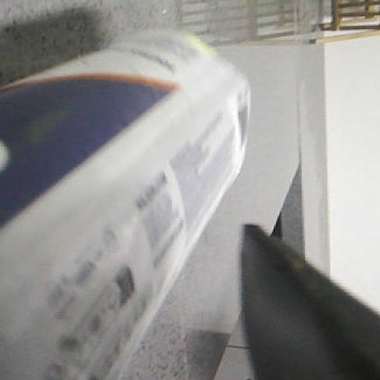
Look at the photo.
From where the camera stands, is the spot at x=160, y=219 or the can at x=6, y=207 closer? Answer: the can at x=6, y=207
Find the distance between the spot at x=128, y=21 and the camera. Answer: around 28.2 cm
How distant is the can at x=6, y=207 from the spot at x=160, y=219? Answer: around 4.5 cm
